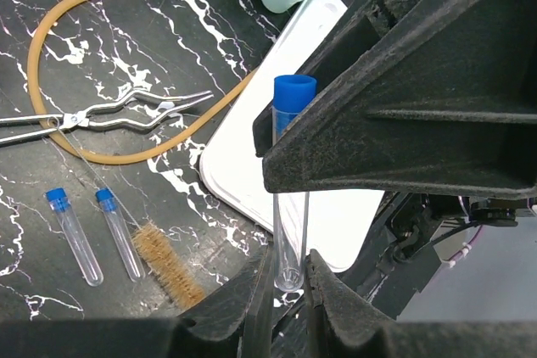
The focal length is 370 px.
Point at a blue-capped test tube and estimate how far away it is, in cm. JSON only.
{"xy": [56, 197], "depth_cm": 28.7}
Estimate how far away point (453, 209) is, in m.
0.494
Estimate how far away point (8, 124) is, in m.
0.280
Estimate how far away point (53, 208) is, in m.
0.287
